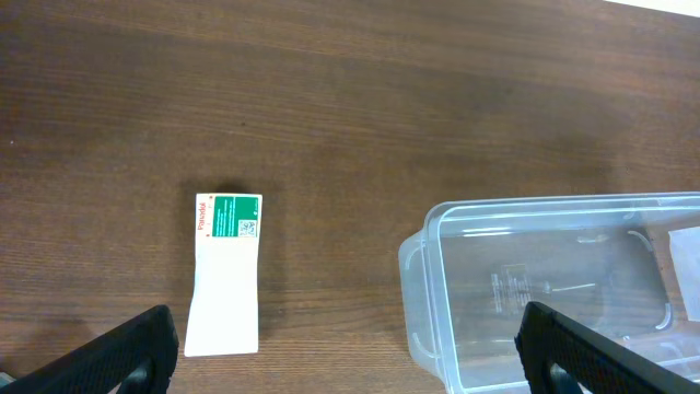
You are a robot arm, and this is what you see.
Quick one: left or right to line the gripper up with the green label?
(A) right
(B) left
(B) left

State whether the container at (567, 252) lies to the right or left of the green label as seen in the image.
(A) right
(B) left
(A) right

